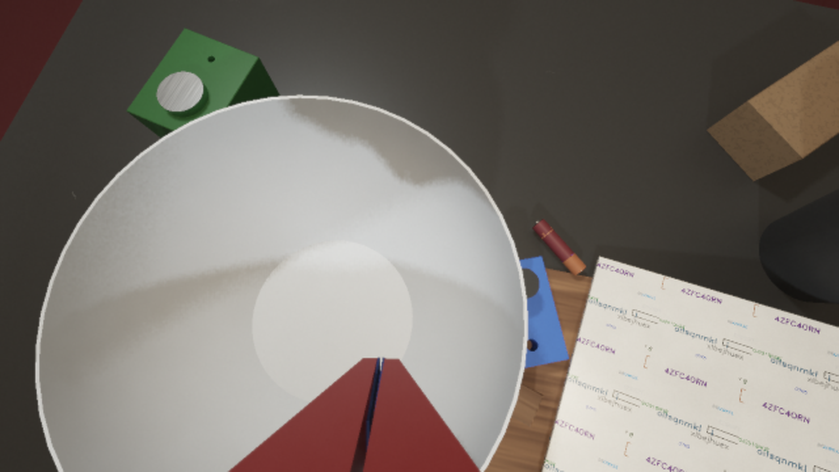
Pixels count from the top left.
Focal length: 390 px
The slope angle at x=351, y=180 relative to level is 57°.
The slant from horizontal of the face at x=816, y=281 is 82°.
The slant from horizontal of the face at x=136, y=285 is 71°.
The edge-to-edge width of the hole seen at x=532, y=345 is 8 millimetres.
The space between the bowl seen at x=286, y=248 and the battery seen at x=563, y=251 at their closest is 74 millimetres.
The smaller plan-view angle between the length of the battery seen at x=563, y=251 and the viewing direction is 40°.
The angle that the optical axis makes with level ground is 76°.
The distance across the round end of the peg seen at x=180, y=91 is 29 millimetres.
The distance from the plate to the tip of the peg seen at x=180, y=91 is 6 millimetres.
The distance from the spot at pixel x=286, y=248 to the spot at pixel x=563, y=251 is 191 millimetres.
